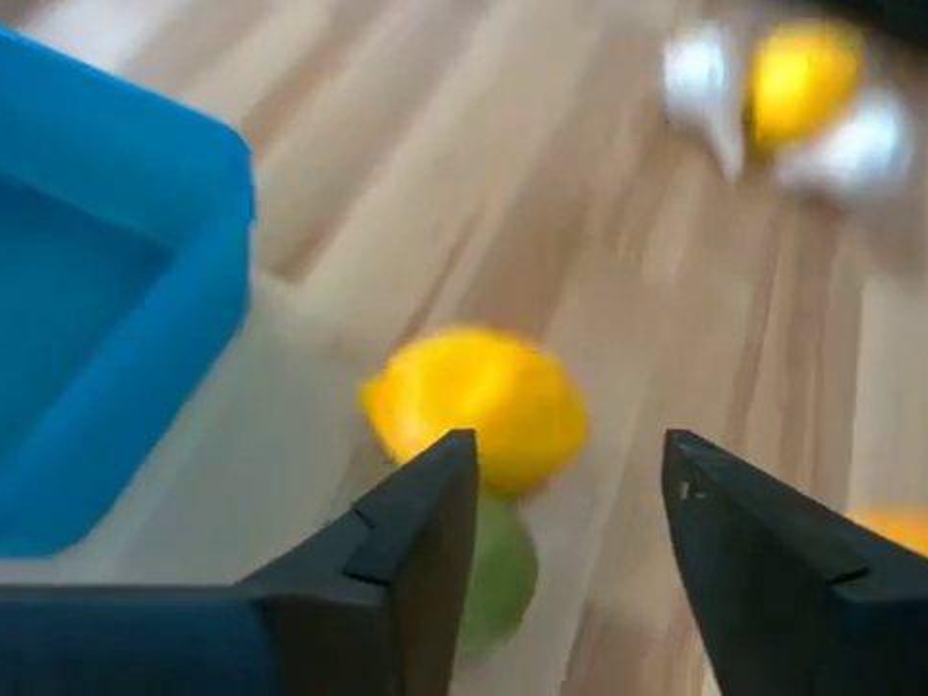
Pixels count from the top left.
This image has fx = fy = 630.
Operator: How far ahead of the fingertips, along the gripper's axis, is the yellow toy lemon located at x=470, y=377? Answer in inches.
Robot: 2.5
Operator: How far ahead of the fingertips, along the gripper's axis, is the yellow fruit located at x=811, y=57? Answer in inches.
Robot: 8.7
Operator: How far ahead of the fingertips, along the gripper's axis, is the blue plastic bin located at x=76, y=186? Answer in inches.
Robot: 5.0
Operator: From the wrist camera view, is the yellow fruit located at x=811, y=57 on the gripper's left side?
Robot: no
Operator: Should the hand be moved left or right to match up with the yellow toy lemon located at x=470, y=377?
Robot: left
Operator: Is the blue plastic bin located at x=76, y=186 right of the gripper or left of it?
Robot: left
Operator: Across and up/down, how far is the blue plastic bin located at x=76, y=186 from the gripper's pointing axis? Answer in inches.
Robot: 6.5 left and 1.4 up
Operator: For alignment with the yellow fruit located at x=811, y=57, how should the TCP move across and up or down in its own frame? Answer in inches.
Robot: 4.9 right and 3.4 up
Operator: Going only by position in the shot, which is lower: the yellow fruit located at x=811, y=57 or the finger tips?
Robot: the finger tips
